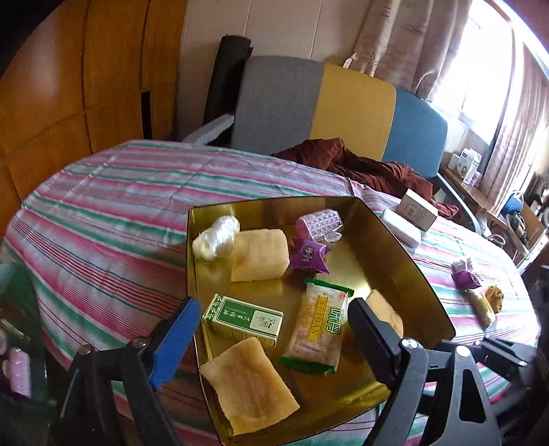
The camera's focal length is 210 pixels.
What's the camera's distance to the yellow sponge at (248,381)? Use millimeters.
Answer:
134 millimeters
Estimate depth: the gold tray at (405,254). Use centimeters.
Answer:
25.9 centimeters
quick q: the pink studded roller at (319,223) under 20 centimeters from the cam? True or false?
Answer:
false
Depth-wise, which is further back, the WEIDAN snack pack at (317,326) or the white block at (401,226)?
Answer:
the white block
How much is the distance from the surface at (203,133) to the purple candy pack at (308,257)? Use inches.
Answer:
26.2 inches
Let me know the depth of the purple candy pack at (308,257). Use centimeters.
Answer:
26.0 centimeters
